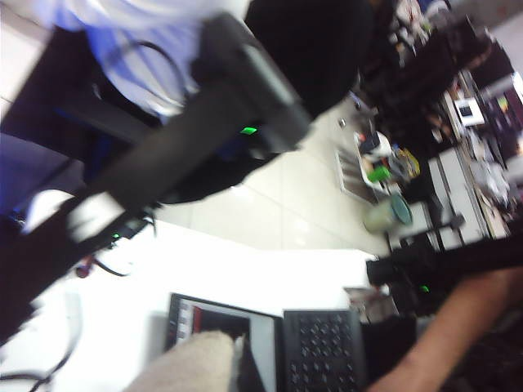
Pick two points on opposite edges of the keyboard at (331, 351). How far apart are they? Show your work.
Actual size ≈ 11.7 cm
Edge pixels: (285, 351), (364, 351)
Size in the image = 364 − 285 = 79 px
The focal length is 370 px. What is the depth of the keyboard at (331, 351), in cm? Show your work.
Depth = focal length × actual size / size in the image = 370 × 11.7 / 79 = 54.8 cm
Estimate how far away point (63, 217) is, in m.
0.213
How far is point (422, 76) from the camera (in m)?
1.594
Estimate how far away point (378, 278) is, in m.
0.602
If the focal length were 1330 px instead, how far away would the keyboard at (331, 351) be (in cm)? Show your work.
Depth = focal length × actual size / size in the image = 1330 × 11.7 / 79 = 197.0 cm
